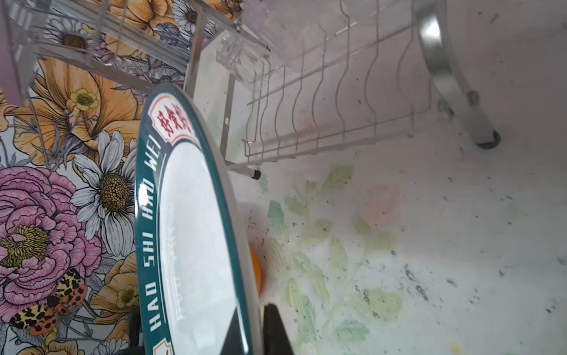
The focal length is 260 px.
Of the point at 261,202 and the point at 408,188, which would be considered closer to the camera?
the point at 408,188

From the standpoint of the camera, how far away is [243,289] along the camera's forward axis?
2.70 inches

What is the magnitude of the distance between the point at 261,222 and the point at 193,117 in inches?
13.53

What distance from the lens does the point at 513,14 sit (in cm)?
24.9

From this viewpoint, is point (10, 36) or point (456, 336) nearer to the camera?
point (10, 36)

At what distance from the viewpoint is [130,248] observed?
733mm

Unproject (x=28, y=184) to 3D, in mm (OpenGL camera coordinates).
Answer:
(-632, -15, -572)

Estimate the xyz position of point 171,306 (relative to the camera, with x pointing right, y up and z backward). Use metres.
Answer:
(-0.088, -0.094, -0.194)

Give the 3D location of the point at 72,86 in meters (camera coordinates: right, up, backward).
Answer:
(-0.580, 0.233, -0.644)

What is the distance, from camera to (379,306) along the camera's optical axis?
11.02 inches

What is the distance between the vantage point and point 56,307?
60.3cm

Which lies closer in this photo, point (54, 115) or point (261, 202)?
point (261, 202)

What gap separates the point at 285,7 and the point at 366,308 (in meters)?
0.313

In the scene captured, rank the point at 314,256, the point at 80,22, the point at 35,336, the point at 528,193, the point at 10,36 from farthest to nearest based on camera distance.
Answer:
the point at 80,22, the point at 35,336, the point at 314,256, the point at 528,193, the point at 10,36

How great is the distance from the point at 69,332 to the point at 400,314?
802 millimetres

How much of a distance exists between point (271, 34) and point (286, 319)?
0.342m

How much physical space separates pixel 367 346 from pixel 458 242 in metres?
0.133

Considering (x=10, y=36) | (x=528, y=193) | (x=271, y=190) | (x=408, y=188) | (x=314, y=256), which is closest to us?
(x=10, y=36)

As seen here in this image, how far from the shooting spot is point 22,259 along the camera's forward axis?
560 millimetres

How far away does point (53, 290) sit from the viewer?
1.971 feet

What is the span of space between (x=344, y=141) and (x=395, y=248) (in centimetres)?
13.3

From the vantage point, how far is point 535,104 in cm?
22.9

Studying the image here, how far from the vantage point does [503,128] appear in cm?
23.9
